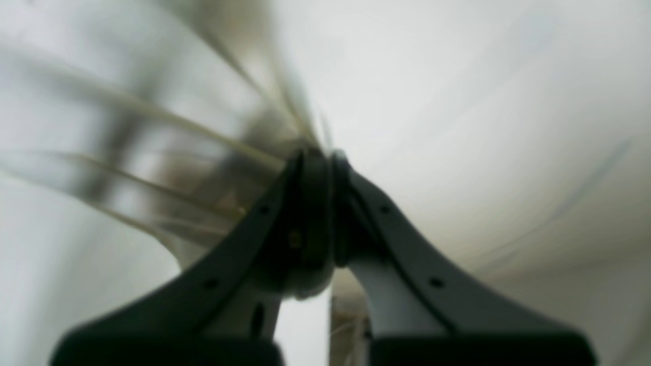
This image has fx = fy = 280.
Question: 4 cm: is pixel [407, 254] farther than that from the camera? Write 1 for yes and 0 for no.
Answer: 1

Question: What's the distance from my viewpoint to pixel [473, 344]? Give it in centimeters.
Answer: Approx. 3.7 cm.

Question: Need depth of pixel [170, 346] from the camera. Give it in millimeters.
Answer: Approx. 38 mm.

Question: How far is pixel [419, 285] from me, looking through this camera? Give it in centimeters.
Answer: Approx. 5.7 cm.

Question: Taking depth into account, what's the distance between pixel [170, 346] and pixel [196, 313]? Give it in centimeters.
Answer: Approx. 1.2 cm.

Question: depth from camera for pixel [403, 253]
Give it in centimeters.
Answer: Approx. 6.7 cm.

